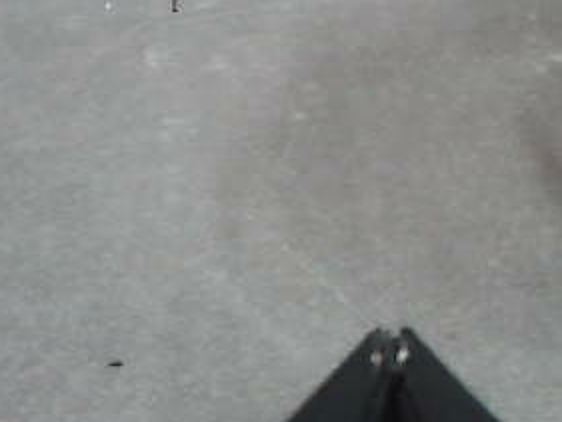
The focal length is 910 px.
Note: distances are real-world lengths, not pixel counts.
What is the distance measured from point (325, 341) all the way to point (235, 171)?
0.098 m

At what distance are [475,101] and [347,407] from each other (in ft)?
0.979

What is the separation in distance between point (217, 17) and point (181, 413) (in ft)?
0.837

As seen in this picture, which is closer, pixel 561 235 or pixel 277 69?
pixel 561 235

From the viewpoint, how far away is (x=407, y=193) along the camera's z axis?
33.6 centimetres

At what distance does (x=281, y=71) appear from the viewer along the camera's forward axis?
0.415 meters

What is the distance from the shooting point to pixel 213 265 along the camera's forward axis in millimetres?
312

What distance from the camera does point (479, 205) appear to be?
32.7 centimetres

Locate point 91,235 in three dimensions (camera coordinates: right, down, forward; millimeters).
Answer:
(-66, 8, 330)

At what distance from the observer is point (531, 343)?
27.2cm

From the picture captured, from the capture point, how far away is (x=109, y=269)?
1.030ft

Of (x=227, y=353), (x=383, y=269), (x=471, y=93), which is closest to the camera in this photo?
(x=227, y=353)

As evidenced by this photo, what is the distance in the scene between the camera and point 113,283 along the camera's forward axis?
308 mm

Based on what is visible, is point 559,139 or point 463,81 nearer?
point 559,139

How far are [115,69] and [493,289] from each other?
0.216 m

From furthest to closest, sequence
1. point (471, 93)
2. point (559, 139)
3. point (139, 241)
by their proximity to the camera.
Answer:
point (471, 93) > point (559, 139) > point (139, 241)

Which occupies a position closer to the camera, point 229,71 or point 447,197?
point 447,197

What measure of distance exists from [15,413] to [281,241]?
100 mm

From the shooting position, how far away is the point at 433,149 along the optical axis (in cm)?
35.8

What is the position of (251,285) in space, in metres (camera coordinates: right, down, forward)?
(-0.010, 0.024, 0.302)

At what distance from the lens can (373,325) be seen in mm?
283

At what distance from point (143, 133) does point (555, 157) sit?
167mm

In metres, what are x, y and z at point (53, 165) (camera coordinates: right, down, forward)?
(-0.088, -0.018, 0.366)
